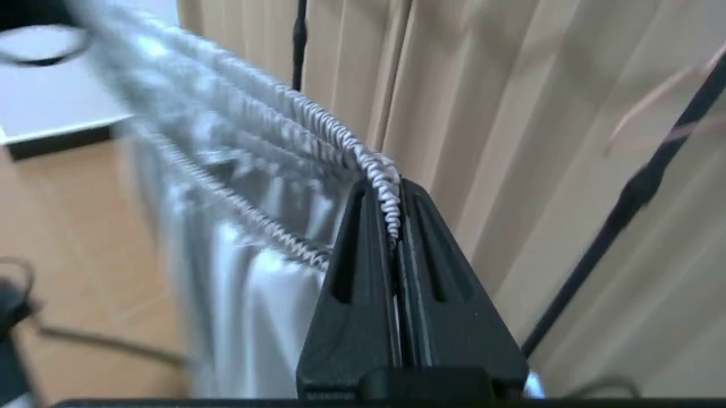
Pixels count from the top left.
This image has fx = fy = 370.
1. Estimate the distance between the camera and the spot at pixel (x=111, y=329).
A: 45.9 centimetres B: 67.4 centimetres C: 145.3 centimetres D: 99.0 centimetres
D: 99.0 centimetres
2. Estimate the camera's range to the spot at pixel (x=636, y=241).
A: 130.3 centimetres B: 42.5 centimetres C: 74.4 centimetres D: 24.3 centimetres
C: 74.4 centimetres
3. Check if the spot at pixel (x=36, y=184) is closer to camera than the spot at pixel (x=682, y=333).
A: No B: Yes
A: No
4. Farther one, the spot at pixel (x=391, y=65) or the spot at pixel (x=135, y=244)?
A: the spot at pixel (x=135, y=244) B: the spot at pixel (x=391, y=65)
A: the spot at pixel (x=135, y=244)
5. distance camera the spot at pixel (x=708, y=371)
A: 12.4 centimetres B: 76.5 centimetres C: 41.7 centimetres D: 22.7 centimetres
B: 76.5 centimetres
